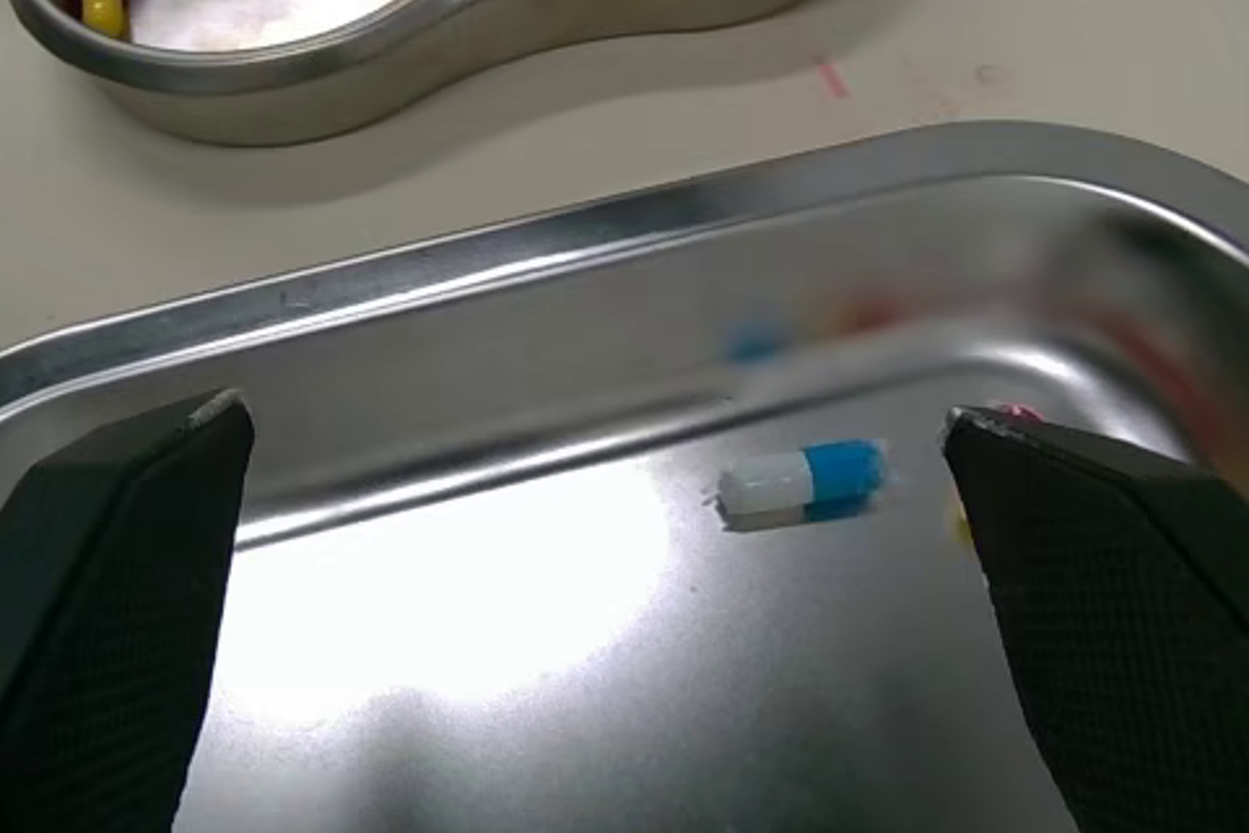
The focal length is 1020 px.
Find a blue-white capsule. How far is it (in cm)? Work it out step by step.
Position in the image: (801, 483)
Endpoints: (720, 492), (884, 465)
Apparent span = sqrt((884 - 720)^2 + (492 - 465)^2) = 166 px
Physical span ≈ 2.4 cm
Distance from the camera = focal length * physical span / apparent span = 1020 * 2.4 / 166 = 14.7 cm
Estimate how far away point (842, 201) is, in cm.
14.3
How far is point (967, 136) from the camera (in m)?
0.146
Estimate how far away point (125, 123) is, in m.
0.200
